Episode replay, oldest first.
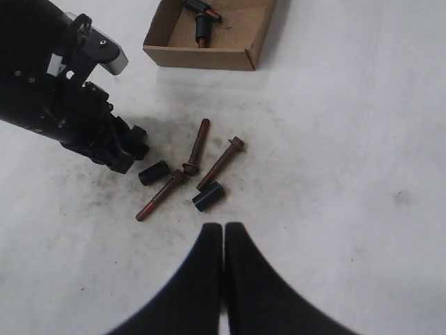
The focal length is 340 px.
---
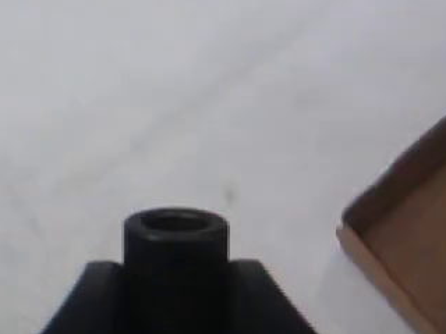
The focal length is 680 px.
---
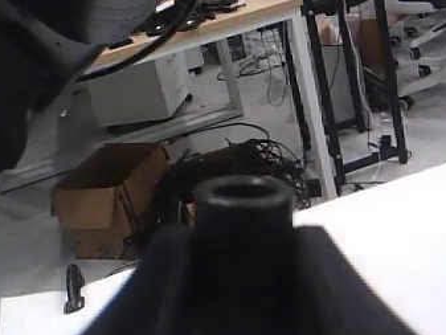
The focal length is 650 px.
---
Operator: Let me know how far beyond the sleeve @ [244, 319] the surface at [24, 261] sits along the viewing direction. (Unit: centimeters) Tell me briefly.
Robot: Roughly 228.1 cm.
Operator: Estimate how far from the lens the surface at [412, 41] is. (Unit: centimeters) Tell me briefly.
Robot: 325.6 cm from the camera.
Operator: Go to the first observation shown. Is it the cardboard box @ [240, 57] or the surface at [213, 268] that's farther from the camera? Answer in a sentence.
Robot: The cardboard box @ [240, 57] is more distant.
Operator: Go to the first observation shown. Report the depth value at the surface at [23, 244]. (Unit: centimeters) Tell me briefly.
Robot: Approximately 45.1 cm.
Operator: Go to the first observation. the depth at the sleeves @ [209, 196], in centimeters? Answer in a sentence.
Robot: The sleeves @ [209, 196] sit about 37.6 cm away.
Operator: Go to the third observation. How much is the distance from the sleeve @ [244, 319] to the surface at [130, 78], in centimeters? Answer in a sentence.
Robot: They're about 315.4 cm apart.
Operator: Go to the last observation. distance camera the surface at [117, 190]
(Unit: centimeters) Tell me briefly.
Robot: About 213.1 cm from the camera.
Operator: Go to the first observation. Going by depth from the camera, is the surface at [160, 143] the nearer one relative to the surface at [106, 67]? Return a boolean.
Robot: false
